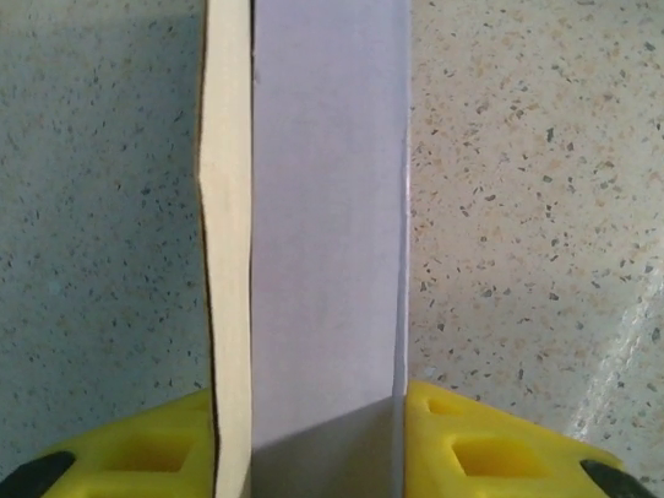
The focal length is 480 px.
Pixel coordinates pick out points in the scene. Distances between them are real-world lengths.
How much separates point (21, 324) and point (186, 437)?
0.23 meters

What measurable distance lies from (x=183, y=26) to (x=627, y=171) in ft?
0.69

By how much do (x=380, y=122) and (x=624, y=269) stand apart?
149 millimetres

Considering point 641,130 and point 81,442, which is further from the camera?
point 641,130

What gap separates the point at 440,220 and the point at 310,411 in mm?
135

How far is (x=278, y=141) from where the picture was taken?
82mm

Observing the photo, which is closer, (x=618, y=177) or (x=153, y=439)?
(x=153, y=439)

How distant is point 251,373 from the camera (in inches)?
3.17

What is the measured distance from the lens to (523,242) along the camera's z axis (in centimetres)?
19.4

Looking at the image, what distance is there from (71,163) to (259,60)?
0.20 metres

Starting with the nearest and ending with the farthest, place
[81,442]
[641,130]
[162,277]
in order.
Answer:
[81,442] < [641,130] < [162,277]

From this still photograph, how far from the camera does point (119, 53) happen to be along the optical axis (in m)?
0.24

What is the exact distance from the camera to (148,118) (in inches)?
9.16

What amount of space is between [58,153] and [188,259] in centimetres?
9.5

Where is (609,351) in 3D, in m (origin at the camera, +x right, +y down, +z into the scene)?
(0.107, 0.039, 0.187)

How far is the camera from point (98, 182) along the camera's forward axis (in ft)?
0.78

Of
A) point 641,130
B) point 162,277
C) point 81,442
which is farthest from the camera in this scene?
point 162,277

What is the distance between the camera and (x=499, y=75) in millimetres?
196

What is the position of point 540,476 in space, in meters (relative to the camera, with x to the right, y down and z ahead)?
(0.026, 0.029, 0.062)

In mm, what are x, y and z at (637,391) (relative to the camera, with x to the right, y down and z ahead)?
(116, 54, 184)

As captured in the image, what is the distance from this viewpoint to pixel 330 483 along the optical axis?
0.267 feet

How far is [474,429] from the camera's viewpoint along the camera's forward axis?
2.83 inches

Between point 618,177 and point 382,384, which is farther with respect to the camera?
point 618,177
